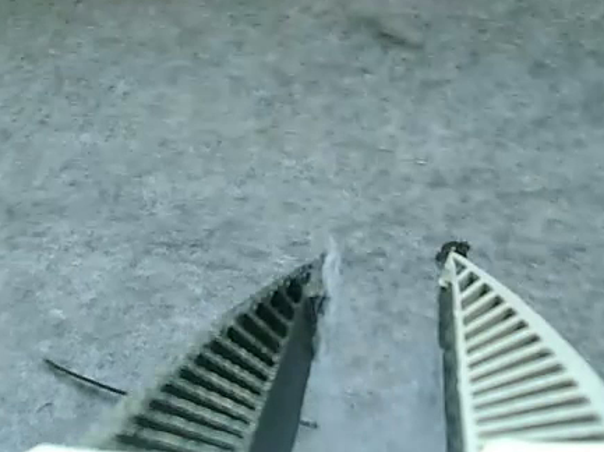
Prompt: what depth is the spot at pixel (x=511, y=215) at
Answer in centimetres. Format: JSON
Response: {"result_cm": 22.6}

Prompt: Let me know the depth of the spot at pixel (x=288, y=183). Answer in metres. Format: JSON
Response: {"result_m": 0.257}

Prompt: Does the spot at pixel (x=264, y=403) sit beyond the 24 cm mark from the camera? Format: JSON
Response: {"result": false}

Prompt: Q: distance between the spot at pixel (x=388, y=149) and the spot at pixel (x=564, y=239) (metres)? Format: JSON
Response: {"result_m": 0.076}

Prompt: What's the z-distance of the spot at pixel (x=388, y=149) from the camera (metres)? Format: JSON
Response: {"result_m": 0.252}

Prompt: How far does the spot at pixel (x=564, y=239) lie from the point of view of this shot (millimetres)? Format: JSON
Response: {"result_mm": 217}

